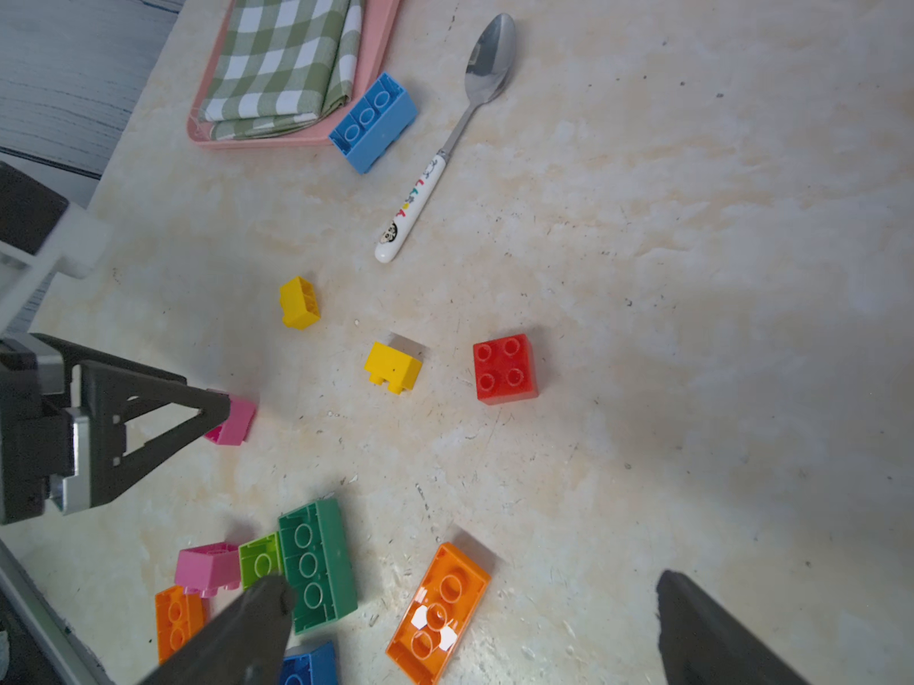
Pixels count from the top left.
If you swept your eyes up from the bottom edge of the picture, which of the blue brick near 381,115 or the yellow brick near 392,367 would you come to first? the yellow brick
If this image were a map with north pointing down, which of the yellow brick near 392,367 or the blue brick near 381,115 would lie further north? the yellow brick
